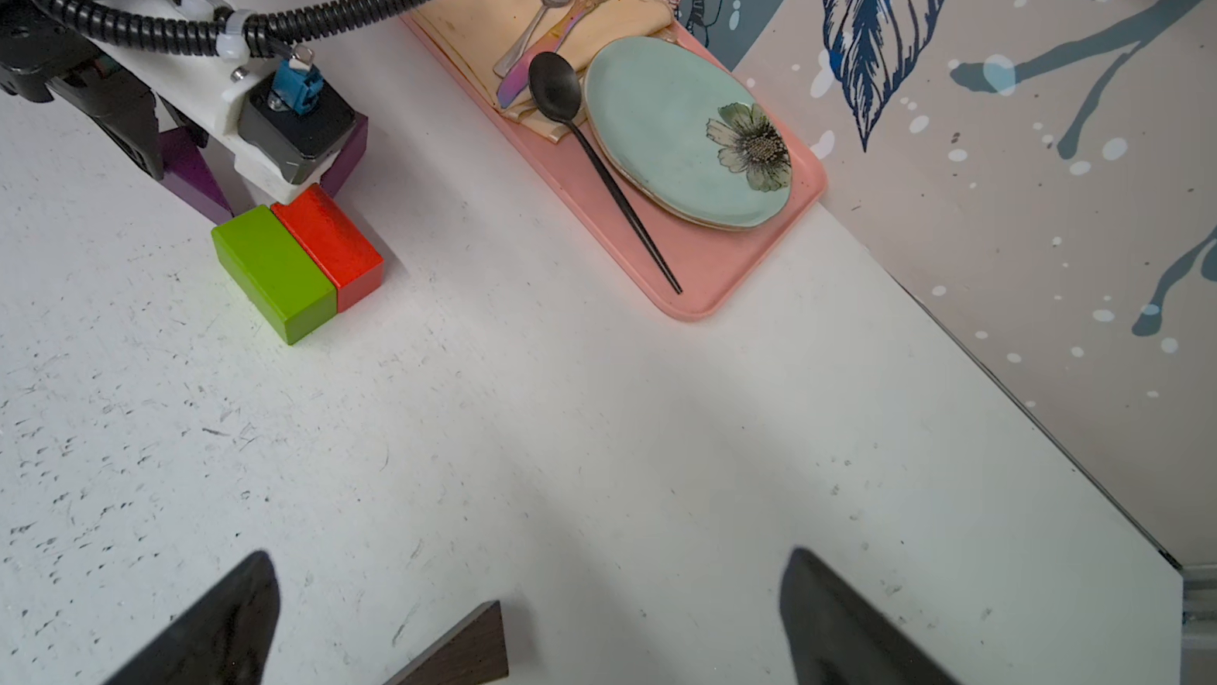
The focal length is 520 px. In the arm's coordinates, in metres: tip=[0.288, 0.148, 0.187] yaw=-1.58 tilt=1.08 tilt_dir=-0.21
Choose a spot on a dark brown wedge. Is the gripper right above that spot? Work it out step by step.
Dark brown wedge: pixel (445, 666)
Spot straight below the gripper: (398, 614)
Error right in the image ≈ 0.017 m
Error up in the image ≈ -0.018 m
Image right, in the arm's axes = (cos(yaw), sin(yaw)) = (cos(-1.58), sin(-1.58)) = (-0.009, -1.000)
Image up, in the arm's axes = (-sin(yaw), cos(yaw)) = (1.000, -0.009)
Move = error right × image right + error up × image up = 0.017 × (-0.009, -1.000) + (-0.018) × (1.000, -0.009) = (-0.018, -0.017) m
New position = tip + move = (0.288, 0.148) + (-0.018, -0.017) = (0.270, 0.131) m
Length of the move = √((-0.018)² + (-0.017)²) = 0.025 m
Lined up (within 0.02 m)? 0.025 ≥ 0.02, so no
